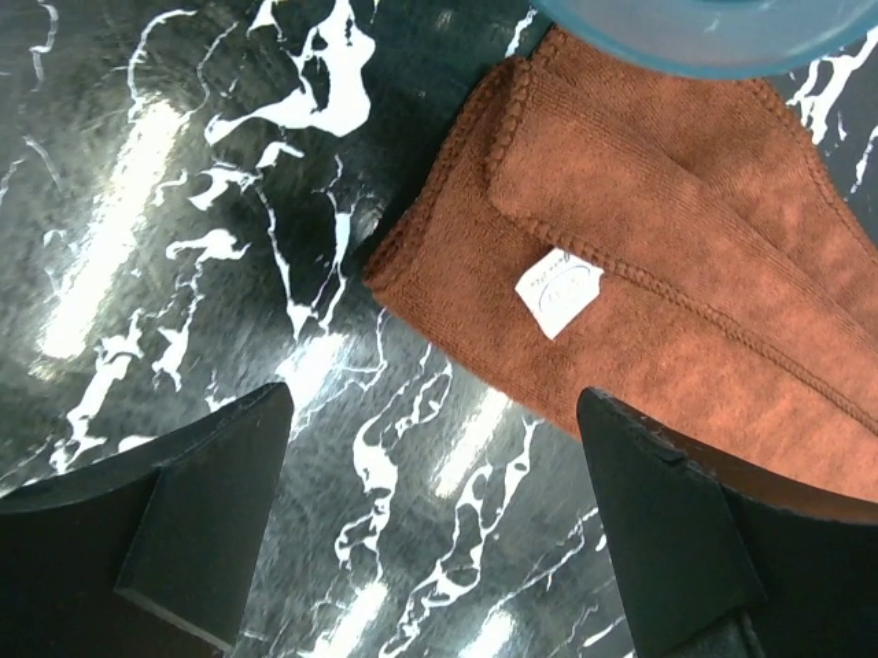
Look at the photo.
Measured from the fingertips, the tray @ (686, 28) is 104 mm away.
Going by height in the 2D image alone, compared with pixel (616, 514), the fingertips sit higher.
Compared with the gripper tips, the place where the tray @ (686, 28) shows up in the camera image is higher.
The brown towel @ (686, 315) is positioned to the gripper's right.
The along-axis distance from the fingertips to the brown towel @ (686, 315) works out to 67 mm.
